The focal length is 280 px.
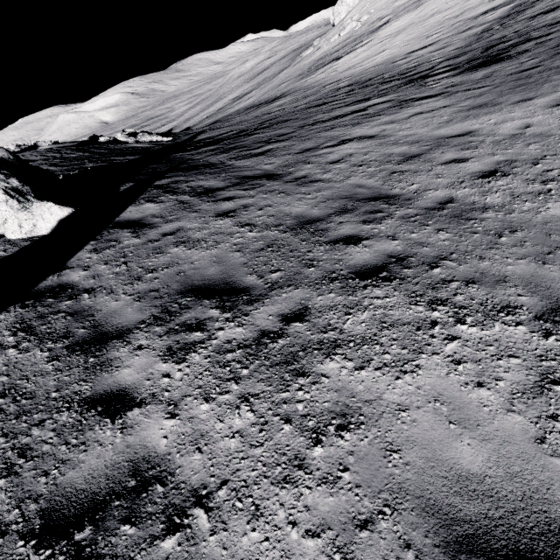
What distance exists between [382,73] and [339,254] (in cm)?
2086

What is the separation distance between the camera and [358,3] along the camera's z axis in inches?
1606

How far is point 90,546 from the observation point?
2189 mm

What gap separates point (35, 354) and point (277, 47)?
99.9 meters

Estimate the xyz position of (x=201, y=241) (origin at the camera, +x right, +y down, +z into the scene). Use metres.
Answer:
(-1.65, -0.82, 5.90)

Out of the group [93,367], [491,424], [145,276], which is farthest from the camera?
[145,276]

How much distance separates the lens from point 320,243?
5.07 metres

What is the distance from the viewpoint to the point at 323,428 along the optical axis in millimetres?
2611

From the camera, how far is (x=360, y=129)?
1077 cm

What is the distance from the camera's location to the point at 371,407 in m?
2.68

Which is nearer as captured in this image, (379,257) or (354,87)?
(379,257)

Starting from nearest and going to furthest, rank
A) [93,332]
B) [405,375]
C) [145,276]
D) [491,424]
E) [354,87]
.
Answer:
1. [491,424]
2. [405,375]
3. [93,332]
4. [145,276]
5. [354,87]

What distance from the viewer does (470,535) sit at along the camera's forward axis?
1.94 metres

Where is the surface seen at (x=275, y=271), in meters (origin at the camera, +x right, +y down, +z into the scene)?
(-0.08, -0.14, 4.58)

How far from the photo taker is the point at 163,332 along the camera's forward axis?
3881 mm

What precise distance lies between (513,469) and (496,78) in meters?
14.8

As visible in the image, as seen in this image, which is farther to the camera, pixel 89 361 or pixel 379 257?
pixel 379 257

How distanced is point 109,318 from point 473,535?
4.76 m

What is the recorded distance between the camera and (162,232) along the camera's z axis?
21.4 feet

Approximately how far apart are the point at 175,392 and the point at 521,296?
4.19 metres

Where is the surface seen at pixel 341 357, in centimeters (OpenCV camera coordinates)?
(69, 86, 312)

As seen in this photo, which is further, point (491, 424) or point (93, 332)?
point (93, 332)

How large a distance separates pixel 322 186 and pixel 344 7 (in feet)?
180
